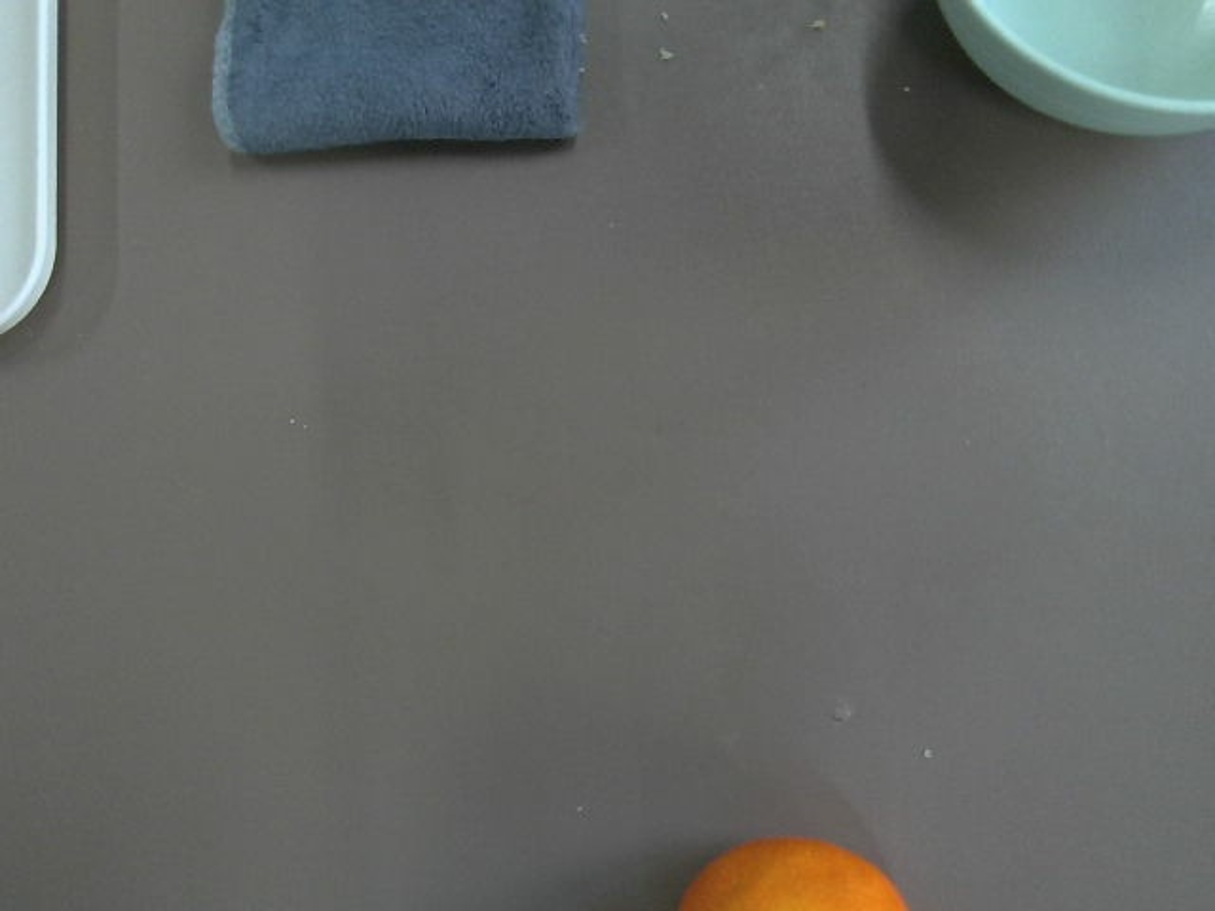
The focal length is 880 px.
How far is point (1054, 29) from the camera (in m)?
0.261
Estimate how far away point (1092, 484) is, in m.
0.265
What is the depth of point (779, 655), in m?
0.274
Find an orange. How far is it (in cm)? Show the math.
Pixel: (769, 873)
Opposite edges: (699, 874), (883, 874)
Apparent size = 883 − 699 = 184 px
Actual size ≈ 5.2 cm
Depth = focal length × actual size / apparent size = 880 × 5.2 / 184 = 24.9 cm
